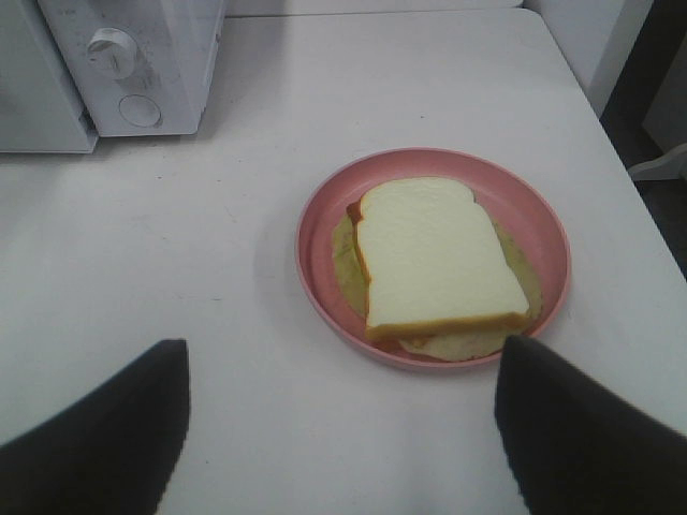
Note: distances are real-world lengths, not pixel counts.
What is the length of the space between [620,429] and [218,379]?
331mm

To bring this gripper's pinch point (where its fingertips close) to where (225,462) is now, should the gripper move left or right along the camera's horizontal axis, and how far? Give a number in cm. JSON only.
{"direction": "left", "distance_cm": 7.4}

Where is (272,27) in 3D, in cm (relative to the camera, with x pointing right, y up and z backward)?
(-8.9, 26.1, -67.0)

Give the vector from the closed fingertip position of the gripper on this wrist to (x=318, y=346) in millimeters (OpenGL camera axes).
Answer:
(-19, -48, -271)

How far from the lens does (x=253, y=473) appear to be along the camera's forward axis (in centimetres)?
33.7

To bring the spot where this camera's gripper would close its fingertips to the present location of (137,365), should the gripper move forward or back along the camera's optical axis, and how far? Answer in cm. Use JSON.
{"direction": "back", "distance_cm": 2.0}

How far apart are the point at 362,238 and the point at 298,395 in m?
0.118

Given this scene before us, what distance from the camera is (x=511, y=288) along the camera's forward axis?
14.19 inches

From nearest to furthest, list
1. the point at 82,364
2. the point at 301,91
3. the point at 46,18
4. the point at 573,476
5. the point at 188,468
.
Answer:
the point at 573,476
the point at 188,468
the point at 82,364
the point at 46,18
the point at 301,91

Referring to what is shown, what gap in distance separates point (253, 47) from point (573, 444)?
62.7 centimetres

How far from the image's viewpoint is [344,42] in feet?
2.124

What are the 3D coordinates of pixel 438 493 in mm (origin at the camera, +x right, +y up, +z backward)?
(58, -156, -328)

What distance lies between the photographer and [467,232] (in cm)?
39.1

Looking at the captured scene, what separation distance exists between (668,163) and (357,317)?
1221mm

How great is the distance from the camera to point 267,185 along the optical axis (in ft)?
1.630

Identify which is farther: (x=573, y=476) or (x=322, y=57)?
(x=322, y=57)

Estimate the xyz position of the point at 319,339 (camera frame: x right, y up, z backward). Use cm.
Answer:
(-1.8, -7.6, -39.5)

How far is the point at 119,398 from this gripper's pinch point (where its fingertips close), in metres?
0.049

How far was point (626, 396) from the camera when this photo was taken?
1.200 feet

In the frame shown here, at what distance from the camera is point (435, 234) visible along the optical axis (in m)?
0.389

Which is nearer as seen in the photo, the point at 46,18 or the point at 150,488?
the point at 150,488

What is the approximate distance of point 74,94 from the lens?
19.01 inches

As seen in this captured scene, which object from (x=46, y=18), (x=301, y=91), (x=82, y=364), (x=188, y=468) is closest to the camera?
(x=188, y=468)

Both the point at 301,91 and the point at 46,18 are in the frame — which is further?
the point at 301,91

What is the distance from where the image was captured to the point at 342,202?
1.510ft

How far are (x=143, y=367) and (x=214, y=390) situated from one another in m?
0.289

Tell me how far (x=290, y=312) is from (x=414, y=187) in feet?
0.452
